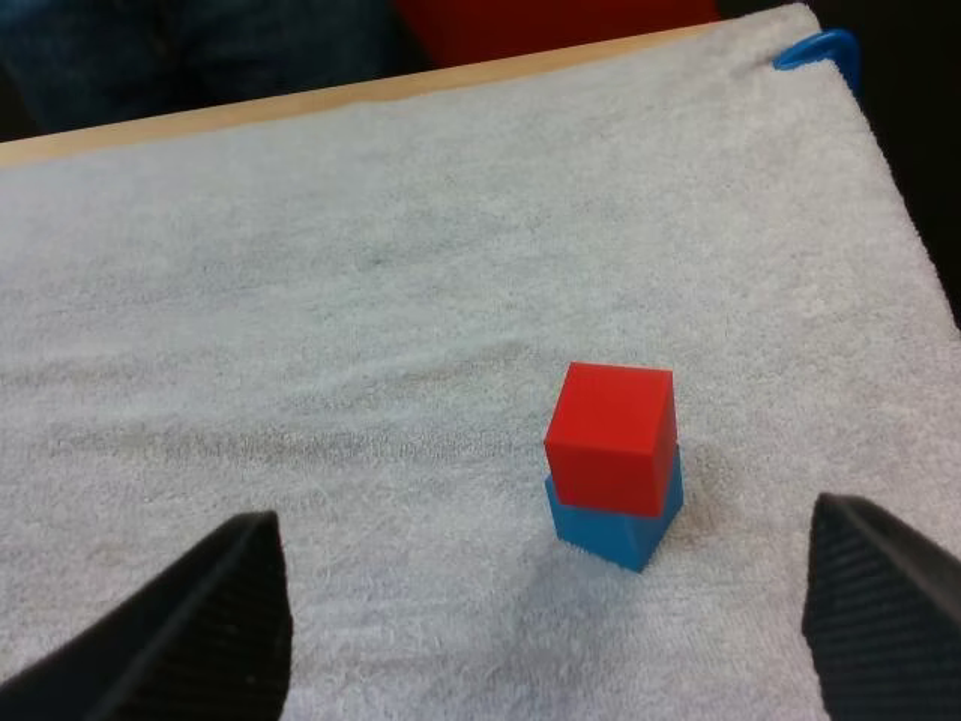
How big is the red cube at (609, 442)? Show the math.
Physical span ≈ 5.4 cm
Edge pixels: (602, 509), (619, 366)
Span in the image = √((619 - 602)² + (509 - 366)²) = 144 px
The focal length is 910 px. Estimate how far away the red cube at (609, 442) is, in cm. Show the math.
Depth = focal length × physical span / span in the image = 910 × 5.4 / 144 = 34.1 cm
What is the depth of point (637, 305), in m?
0.48
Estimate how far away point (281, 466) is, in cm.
44.5
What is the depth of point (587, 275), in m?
0.50
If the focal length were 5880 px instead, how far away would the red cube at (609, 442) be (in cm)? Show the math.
Depth = focal length × physical span / span in the image = 5880 × 5.4 / 144 = 220.5 cm
